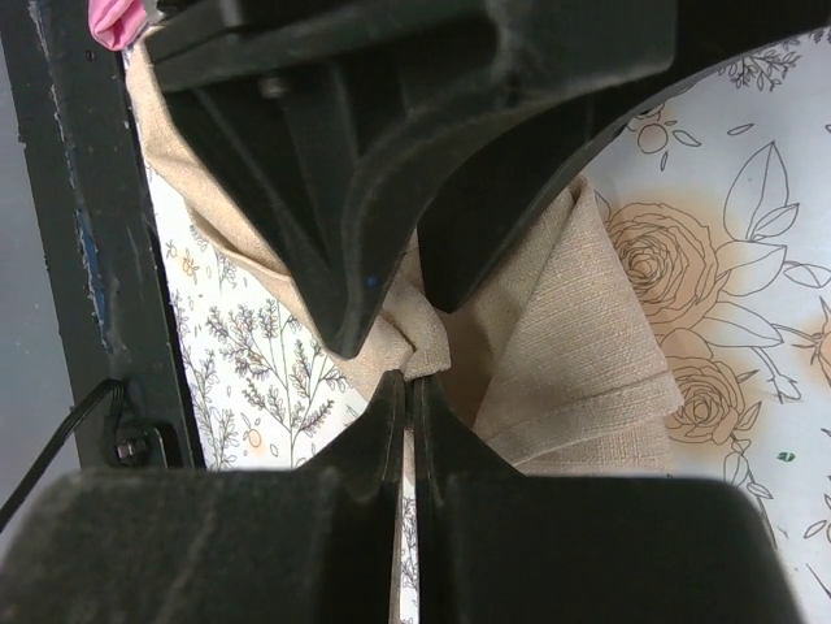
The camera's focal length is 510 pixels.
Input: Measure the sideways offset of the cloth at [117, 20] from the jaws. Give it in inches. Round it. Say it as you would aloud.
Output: six inches left
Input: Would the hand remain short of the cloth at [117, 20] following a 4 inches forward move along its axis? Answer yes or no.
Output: yes
